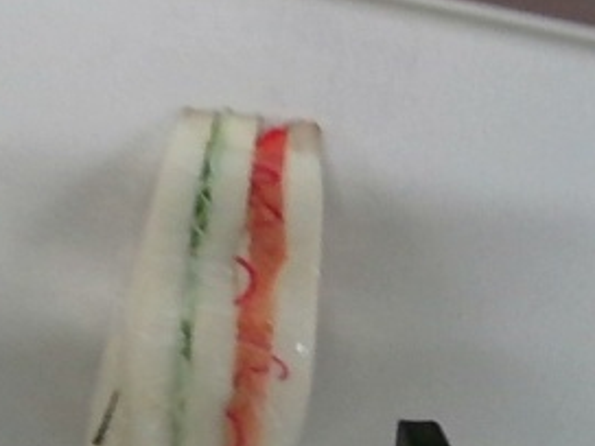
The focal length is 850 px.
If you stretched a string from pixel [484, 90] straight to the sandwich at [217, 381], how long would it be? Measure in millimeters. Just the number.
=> 130
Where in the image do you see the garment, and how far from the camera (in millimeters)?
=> not found
